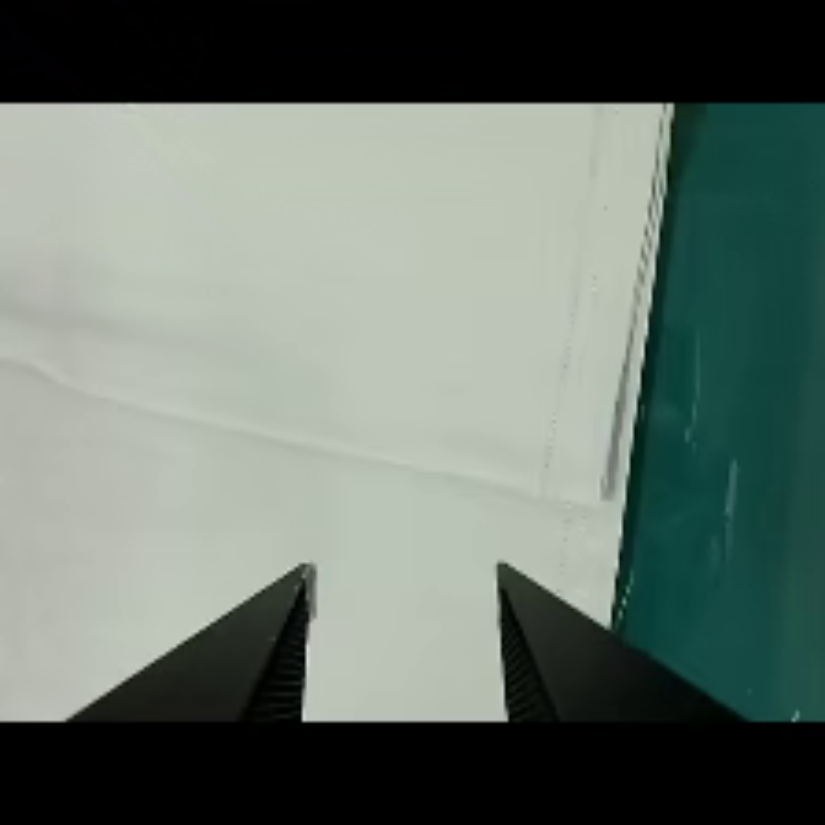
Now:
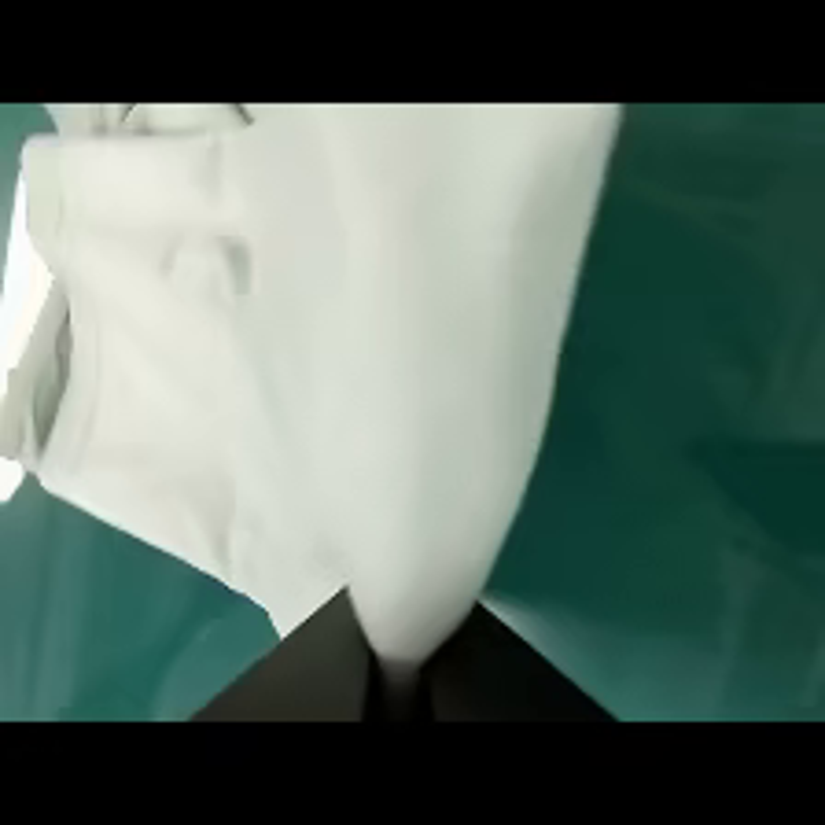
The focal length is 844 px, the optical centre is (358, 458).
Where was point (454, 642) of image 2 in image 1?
on the gripper
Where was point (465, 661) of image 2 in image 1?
on the gripper
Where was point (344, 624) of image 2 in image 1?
on the gripper
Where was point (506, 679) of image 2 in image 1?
on the gripper
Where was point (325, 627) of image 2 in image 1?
on the gripper
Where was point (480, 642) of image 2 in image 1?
on the gripper
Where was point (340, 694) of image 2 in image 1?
on the gripper
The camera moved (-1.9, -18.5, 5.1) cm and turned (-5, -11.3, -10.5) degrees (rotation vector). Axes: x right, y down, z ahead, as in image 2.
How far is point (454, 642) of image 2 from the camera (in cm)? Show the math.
In image 1: it moves with the camera, so can't triangulate
Depth ≈ 12.7 cm
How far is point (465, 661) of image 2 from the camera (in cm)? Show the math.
In image 1: it moves with the camera, so can't triangulate
Depth ≈ 12.1 cm
